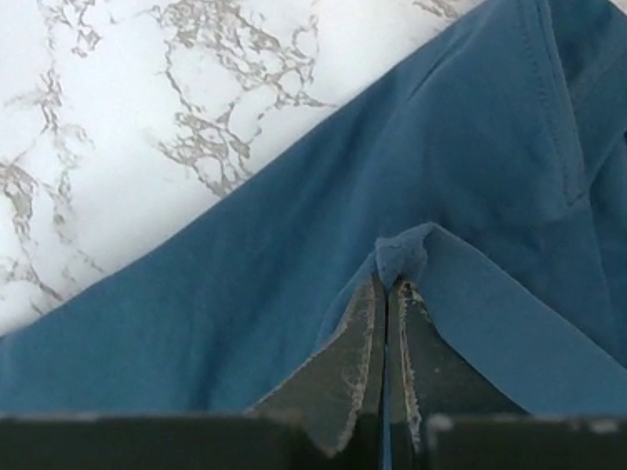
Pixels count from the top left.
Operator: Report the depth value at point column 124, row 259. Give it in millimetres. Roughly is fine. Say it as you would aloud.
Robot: two hundred fifty-seven millimetres
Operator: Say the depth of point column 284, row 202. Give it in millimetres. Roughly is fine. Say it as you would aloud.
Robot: two hundred thirty-three millimetres
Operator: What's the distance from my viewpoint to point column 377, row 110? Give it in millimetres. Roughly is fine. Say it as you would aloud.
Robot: two hundred thirty-one millimetres
